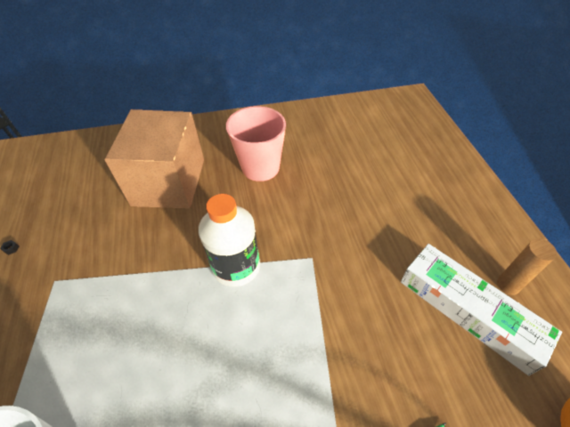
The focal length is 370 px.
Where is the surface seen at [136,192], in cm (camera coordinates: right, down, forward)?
(-20.5, -2.9, 53.5)

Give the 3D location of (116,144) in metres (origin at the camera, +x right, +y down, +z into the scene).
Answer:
(-0.218, -0.090, 0.504)

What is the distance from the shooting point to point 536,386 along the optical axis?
0.389 meters

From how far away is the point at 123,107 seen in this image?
2.161 meters

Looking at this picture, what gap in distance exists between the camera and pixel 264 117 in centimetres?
57.1

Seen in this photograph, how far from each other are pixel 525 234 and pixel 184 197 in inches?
19.39

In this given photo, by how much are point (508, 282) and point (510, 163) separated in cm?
169.0

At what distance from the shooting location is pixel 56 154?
0.633 m

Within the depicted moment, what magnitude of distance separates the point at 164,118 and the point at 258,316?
30.3cm

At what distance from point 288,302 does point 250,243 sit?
9.4cm

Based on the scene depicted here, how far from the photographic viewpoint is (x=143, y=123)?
53.0 cm

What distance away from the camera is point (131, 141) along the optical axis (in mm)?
506

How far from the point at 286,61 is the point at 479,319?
234.1 cm

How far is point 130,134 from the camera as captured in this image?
51.5 centimetres

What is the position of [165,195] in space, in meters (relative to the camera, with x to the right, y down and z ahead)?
(-0.166, -0.025, 0.535)

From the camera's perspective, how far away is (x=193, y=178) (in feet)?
1.861

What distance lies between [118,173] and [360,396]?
15.93 inches

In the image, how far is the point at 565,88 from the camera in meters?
2.239
